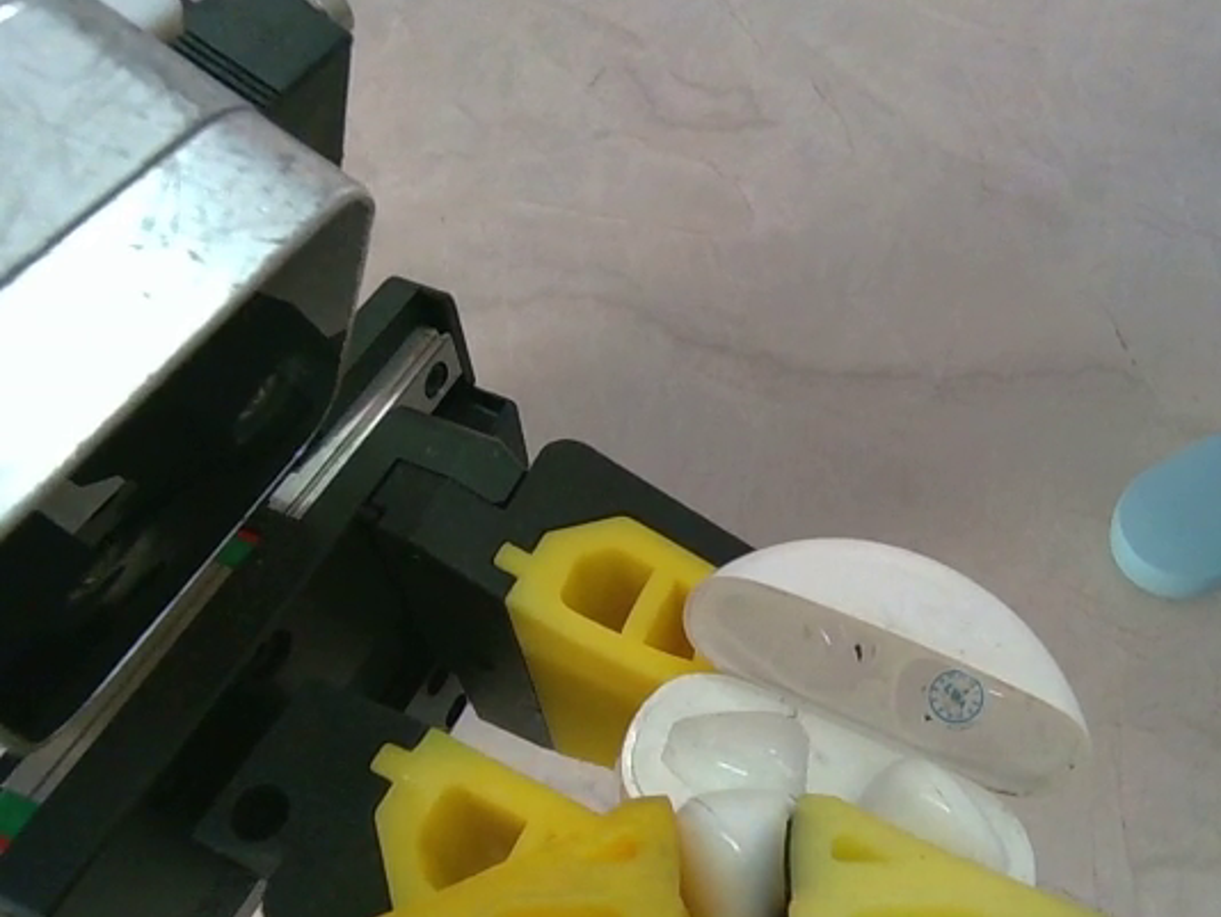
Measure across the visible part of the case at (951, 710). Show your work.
True size ~ 4.3 cm
Endpoints: (709, 659), (1087, 740)
Size in pixels = sqrt((1087 - 709)**2 + (740 - 659)**2) = 387 px
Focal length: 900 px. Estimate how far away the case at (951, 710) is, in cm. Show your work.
Depth = focal length * true size / size in pixels = 900 * 4.3 / 387 = 10.0 cm
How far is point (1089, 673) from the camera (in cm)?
28.4
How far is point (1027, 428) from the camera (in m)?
0.33
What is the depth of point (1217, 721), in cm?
27.1
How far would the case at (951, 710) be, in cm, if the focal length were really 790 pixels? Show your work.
Depth = focal length * true size / size in pixels = 790 * 4.3 / 387 = 8.8 cm
